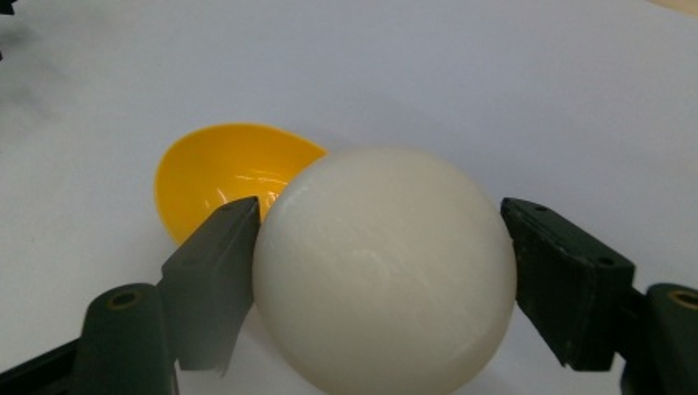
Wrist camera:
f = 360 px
Prompt: Tell me the distance between the camera and the point at (163, 306). Report lengths in inches. Answer in a sentence.
Response: I'd estimate 2.6 inches.

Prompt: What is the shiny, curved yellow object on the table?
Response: It looks like a bowl

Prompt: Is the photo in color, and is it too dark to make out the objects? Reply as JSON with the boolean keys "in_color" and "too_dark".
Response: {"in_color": true, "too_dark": false}

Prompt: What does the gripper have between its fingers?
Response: A white ball

